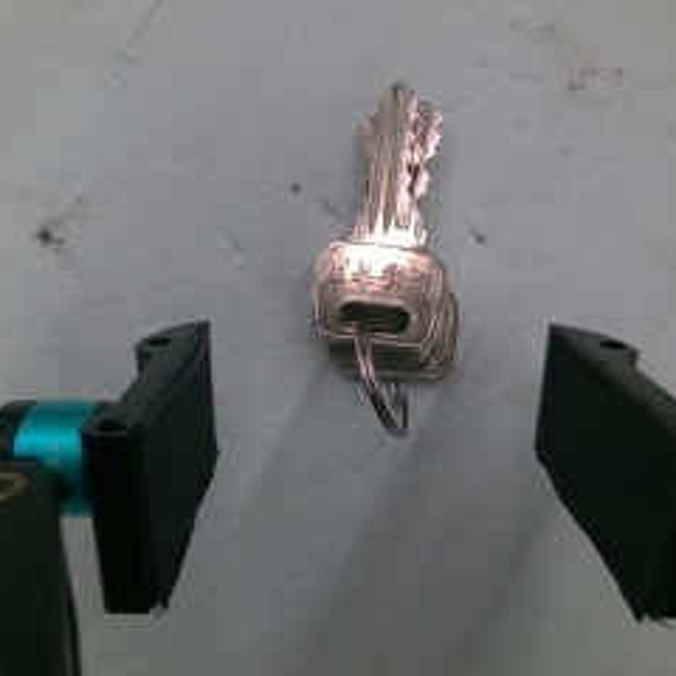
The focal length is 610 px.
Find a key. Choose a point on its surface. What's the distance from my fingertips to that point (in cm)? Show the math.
Where the fingertips would meet: pixel (370, 378), depth ≈ 11.4 cm
Key: pixel (381, 288), depth ≈ 11.3 cm
Forward = object depth - fingertip depth = 11.3 - 11.4 = -0.1 cm
Right of the fingertips ≈ 0.2 cm
Down from the fingertips ≈ -1.7 cm
Straight-line distance = sqrt(forward^2 + right^2 + down^2) = sqrt((-0.1)^2 + 0.2^2 + (-1.7)^2) = 1.7 cm
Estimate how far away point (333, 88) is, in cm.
12.8
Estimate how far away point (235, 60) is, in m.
0.129
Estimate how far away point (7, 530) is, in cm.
5.9
